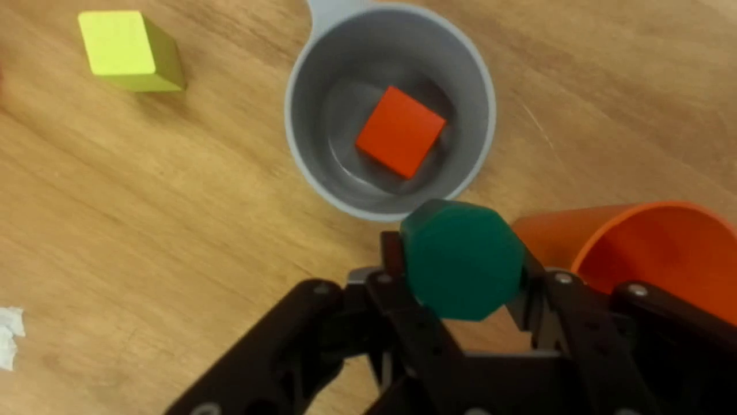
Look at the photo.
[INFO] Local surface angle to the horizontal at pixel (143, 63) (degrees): 0
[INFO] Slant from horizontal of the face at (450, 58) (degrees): 80
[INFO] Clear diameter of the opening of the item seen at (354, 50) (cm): 8
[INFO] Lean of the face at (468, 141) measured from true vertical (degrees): 6
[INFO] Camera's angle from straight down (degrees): 4
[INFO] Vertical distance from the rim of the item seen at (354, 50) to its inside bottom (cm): 6
